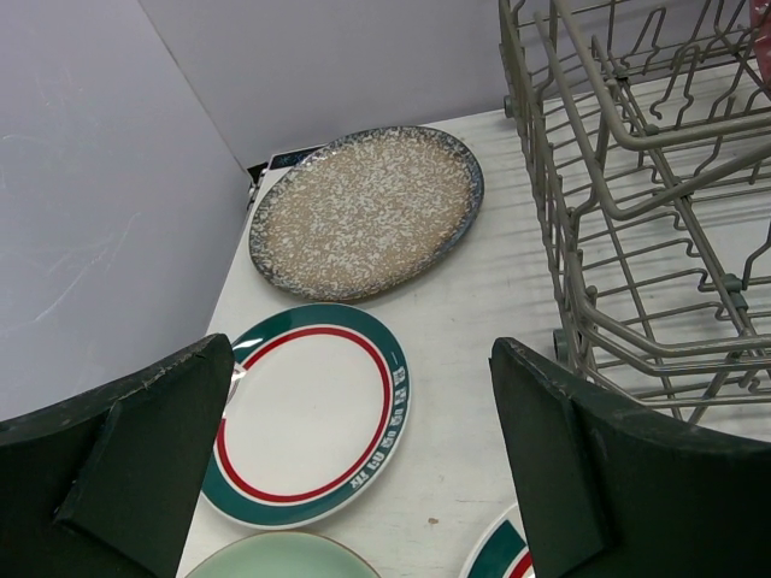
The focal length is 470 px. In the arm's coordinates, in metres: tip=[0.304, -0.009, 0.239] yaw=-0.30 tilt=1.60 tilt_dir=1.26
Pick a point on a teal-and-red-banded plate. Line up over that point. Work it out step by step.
Teal-and-red-banded plate: at (317, 410)
Spot straight below the gripper: (456, 534)
Offset right in the image: about -0.106 m
Offset up in the image: about 0.102 m
Image right, in the arm's axes = (cos(yaw), sin(yaw)) = (cos(-0.30), sin(-0.30)) = (0.955, -0.296)
Image up, in the arm's axes = (-sin(yaw), cos(yaw)) = (0.296, 0.955)
Move = offset right * image right + offset up * image up = -0.106 * (0.955, -0.296) + 0.102 * (0.296, 0.955) = (-0.071, 0.129) m
Goal = tip + move = (0.304, -0.009) + (-0.071, 0.129) = (0.233, 0.120) m
Length of the move = sqrt((-0.071)^2 + 0.129^2) = 0.147 m
Already lined up (within 0.02 m)? 0.147 >= 0.02, so no
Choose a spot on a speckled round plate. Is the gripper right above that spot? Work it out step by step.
Speckled round plate: at (383, 199)
Spot straight below the gripper: (456, 534)
Offset right in the image: about -0.044 m
Offset up in the image: about 0.354 m
Image right, in the arm's axes = (cos(yaw), sin(yaw)) = (cos(-0.30), sin(-0.30)) = (0.955, -0.296)
Image up, in the arm's axes = (-sin(yaw), cos(yaw)) = (0.296, 0.955)
Move = offset right * image right + offset up * image up = -0.044 * (0.955, -0.296) + 0.354 * (0.296, 0.955) = (0.063, 0.351) m
Goal = tip + move = (0.304, -0.009) + (0.063, 0.351) = (0.367, 0.342) m
Length of the move = sqrt(0.063^2 + 0.351^2) = 0.357 m
Lined up (within 0.02 m)? 0.357 >= 0.02, so no
